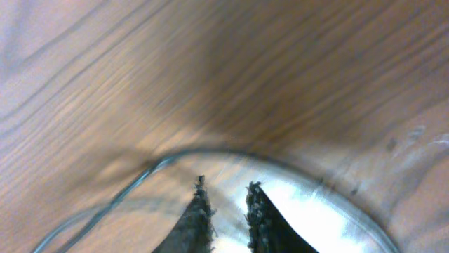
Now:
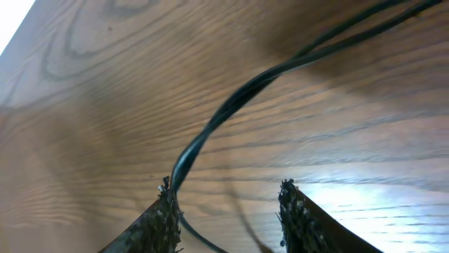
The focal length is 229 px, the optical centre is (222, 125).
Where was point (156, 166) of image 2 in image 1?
out of view
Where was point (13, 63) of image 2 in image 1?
out of view
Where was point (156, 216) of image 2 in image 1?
on the gripper
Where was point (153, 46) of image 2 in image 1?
out of view
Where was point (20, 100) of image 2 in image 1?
out of view
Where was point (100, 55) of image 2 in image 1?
out of view
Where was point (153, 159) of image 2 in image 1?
out of view
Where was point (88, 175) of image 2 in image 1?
out of view
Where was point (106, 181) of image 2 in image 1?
out of view
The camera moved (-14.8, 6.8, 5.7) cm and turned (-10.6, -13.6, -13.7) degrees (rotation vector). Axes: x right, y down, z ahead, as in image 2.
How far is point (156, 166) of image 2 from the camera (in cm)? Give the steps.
In image 1: out of view, so can't triangulate
Depth by eye ~ 25.7 cm
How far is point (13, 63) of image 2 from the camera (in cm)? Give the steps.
In image 1: out of view, so can't triangulate
Depth by eye ~ 41.2 cm
